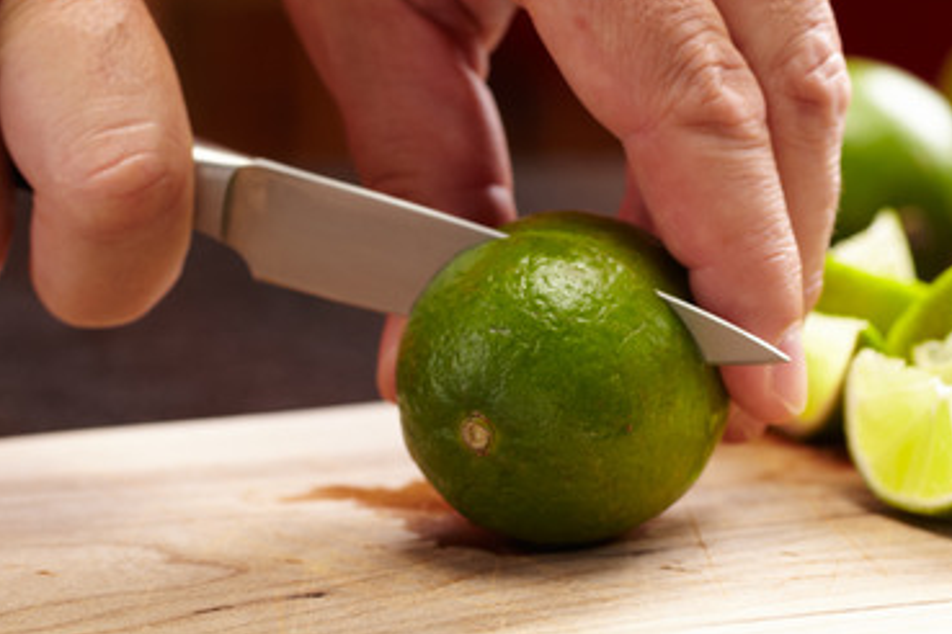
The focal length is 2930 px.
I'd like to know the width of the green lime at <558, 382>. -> Probably around 5.0 cm.
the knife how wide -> About 1.8 cm, judging by the image.
